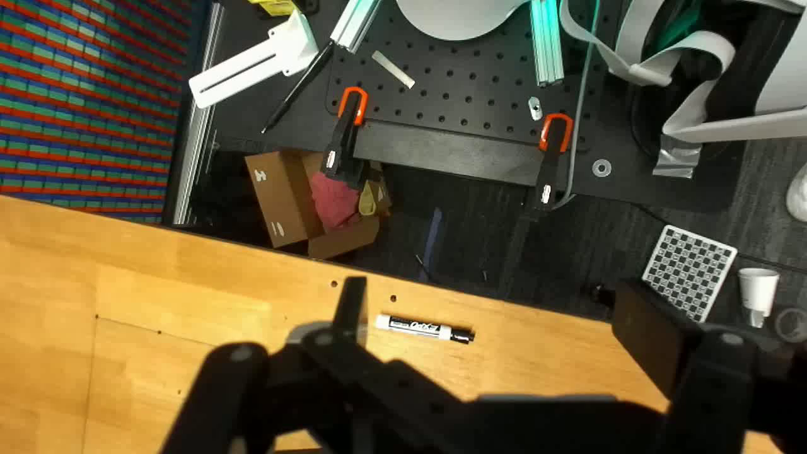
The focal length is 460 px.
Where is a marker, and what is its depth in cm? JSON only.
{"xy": [391, 323], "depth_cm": 57.8}
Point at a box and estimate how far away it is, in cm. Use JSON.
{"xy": [281, 169], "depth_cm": 145.7}
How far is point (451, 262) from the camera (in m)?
1.59
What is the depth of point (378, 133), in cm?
56.6
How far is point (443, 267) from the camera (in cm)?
159.8
